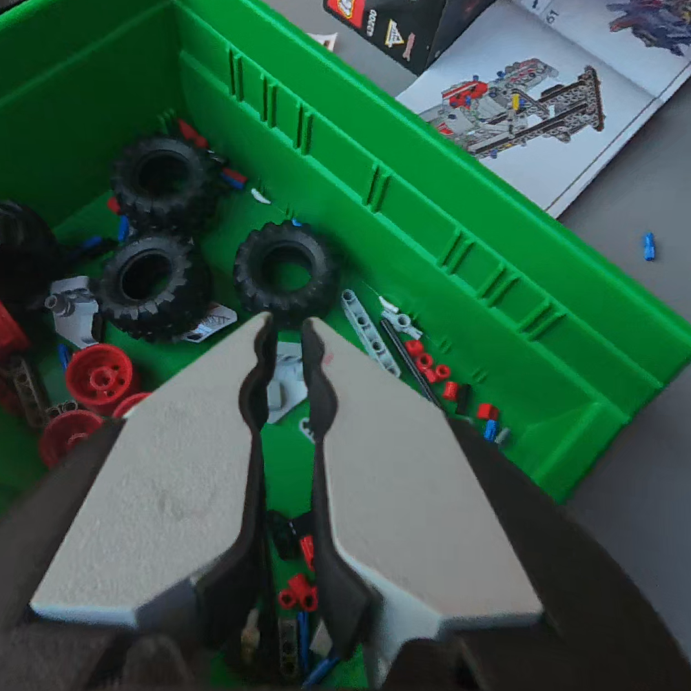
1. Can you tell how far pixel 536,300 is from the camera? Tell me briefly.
Pixel 536,300 sits 22.4 centimetres from the camera.
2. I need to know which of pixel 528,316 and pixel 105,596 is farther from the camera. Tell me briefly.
Of pixel 528,316 and pixel 105,596, the one with the larger depth is pixel 528,316.
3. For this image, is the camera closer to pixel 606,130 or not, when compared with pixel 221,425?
No.
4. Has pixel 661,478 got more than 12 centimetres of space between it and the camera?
Yes.
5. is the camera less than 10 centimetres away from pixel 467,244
No.
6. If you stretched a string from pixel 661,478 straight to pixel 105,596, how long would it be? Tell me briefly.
Straight-line distance, pixel 661,478 to pixel 105,596: 29.1 centimetres.
